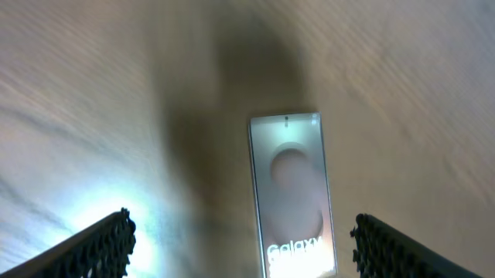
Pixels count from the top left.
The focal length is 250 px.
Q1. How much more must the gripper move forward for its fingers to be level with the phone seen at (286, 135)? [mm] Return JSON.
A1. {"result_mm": 150}

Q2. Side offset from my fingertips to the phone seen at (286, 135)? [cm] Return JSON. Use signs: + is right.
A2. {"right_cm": 3.7}

